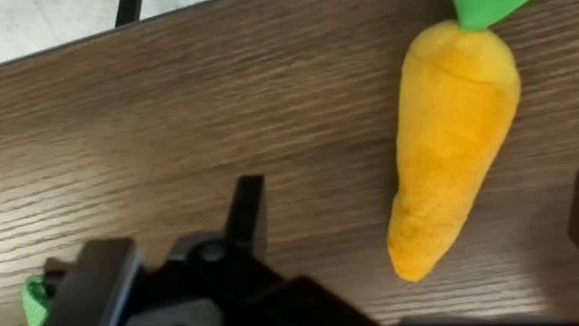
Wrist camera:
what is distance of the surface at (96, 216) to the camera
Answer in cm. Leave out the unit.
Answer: 26.2
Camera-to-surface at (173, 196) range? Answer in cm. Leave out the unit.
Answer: 25.1
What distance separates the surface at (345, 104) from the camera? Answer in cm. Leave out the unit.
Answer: 22.2
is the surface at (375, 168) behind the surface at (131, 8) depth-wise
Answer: no
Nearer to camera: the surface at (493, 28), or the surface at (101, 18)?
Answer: surface at (493, 28)
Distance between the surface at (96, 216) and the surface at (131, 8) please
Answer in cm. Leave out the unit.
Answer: 68.2
